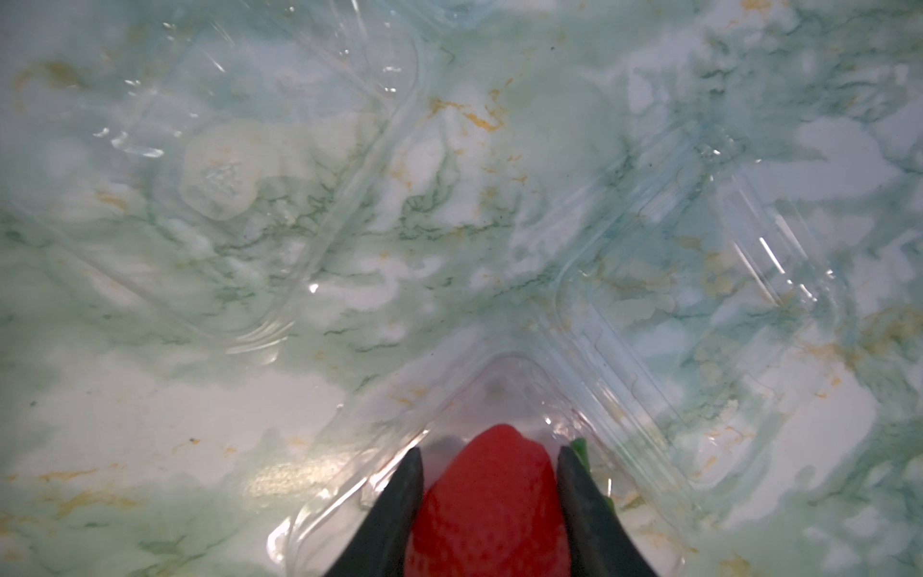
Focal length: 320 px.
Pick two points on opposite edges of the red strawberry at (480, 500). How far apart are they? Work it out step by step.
Actual size: about 3.5 cm
Opposite edges: (423, 500), (558, 500)
Apparent size = 558 - 423 = 135 px
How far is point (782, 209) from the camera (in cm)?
14.3
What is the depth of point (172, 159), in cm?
11.5
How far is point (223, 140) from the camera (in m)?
0.117
